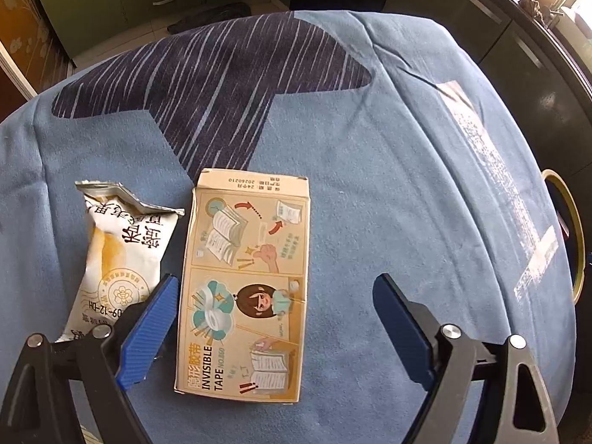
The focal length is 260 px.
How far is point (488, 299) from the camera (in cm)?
13.2
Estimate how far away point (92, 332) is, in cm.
6.3
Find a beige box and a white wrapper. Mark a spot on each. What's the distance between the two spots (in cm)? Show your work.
Beige box: at (244, 291), depth ≈ 11.2 cm
White wrapper: at (130, 233), depth ≈ 9.8 cm
Gap across the image ≈ 5.4 cm
Depth gap = 11.2 - 9.8 = 1.4 cm
Straight-line distance = √(gap across the image² + depth gap²) = √(5.4² + 1.4²) = 5.6 cm
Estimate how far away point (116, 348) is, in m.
0.063
